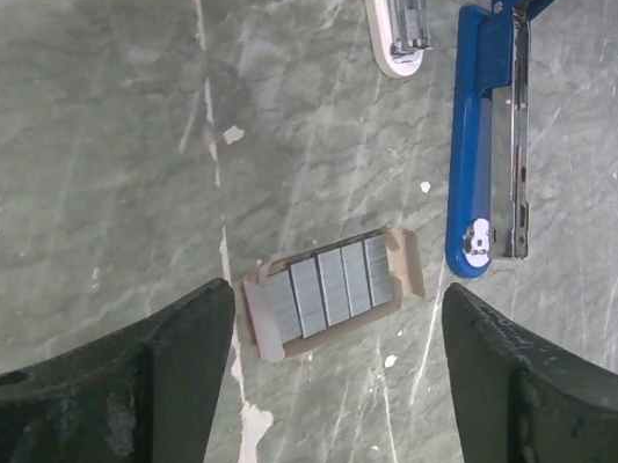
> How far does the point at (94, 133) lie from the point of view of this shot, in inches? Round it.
Maybe 7 inches.
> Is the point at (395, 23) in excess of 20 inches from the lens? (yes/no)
no
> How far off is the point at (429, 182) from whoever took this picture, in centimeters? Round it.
Close to 27 centimeters.
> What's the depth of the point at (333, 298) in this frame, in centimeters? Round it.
23 centimeters.
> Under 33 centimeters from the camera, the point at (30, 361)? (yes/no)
yes
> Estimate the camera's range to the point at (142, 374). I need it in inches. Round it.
I'd estimate 4 inches.
